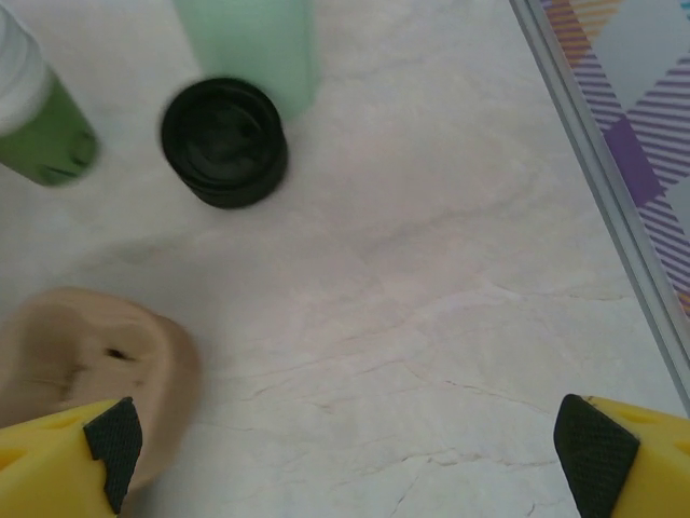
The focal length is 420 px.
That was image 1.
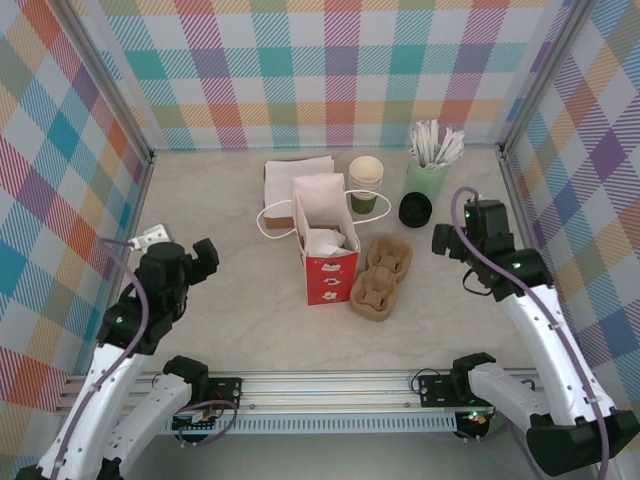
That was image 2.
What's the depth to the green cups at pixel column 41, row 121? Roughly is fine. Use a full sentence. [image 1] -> The depth at the green cups at pixel column 41, row 121 is 11 inches.
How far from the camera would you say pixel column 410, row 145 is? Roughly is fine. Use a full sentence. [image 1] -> Pixel column 410, row 145 sits 15 inches from the camera.
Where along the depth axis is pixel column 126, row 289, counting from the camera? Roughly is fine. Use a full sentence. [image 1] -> Judging by eye, pixel column 126, row 289 is 13 inches from the camera.
